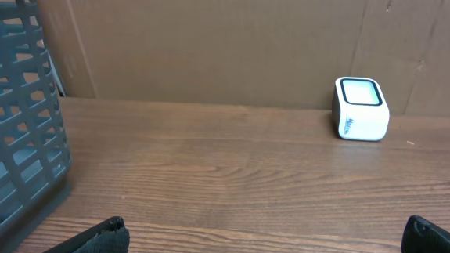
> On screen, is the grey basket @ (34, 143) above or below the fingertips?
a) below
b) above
b
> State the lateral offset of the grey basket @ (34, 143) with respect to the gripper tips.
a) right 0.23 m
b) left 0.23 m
b
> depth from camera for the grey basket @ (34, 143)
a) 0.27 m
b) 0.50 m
a
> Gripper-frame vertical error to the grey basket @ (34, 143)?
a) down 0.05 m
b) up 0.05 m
a
